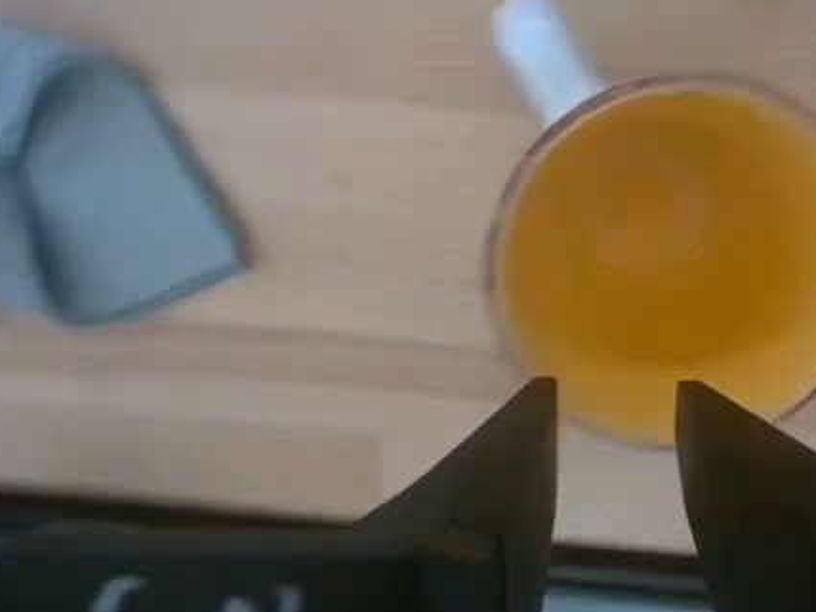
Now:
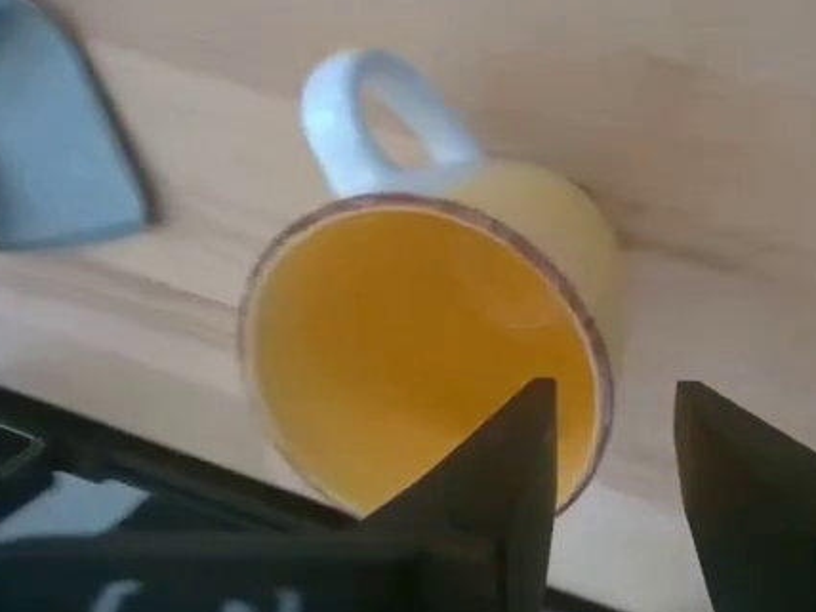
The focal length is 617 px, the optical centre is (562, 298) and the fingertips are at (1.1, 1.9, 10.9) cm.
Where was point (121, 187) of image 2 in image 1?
[207, 231]
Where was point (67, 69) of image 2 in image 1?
[140, 118]
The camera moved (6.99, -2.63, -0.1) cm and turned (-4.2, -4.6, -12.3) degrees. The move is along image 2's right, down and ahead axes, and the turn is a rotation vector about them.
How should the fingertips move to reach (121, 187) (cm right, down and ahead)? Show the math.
Same point in image 1: (207, 231)
Lens distortion: small
Without the rotation = (207, 231) rotated by (4.2, 4.6, 12.3) degrees = (291, 121)
Disparity in x = 291 - 121 = 170 px
Pixels from centre = 291 - 562 = -271 px
Depth = (focal length × move right - pixels from centre × move ahead) / disparity = (617 × 6.99 - (-271) × (-0.1)) / 170 = (4312.83 - 27.1) / 170 = 4285.73 / 170 = 25.2 cm
Right of the camera ≈ -18.3 cm
Down from the camera ≈ -4.6 cm
From the fingertips = (right, down, depth) - fingertips = (-18.3, -4.6, 25.2) - (1.1, 1.9, 10.9) = (-19.4, -6.5, 14.3) cm
Would closing now pinch that exact spot? no
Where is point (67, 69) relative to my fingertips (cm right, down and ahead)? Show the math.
Same point in image 1: (140, 118)
Lens distortion: small
Without the rotation = (140, 118) rotated by (4.2, 4.6, 12.3) degrees = (249, -2)
Disparity in x = 249 - 67 = 182 px
Pixels from centre = 249 - 562 = -313 px
Depth = (focal length × move right - pixels from centre × move ahead) / disparity = (617 × 6.99 - (-313) × (-0.1)) / 182 = (4312.83 - 31.3) / 182 = 4281.53 / 182 = 23.5 cm
Right of the camera ≈ -19.1 cm
Down from the camera ≈ -8.8 cm
From the fingertips = (right, down, depth) - fingertips = (-19.1, -8.8, 23.5) - (1.1, 1.9, 10.9) = (-20.2, -10.7, 12.6) cm
Would closing now pinch that exact spot? no
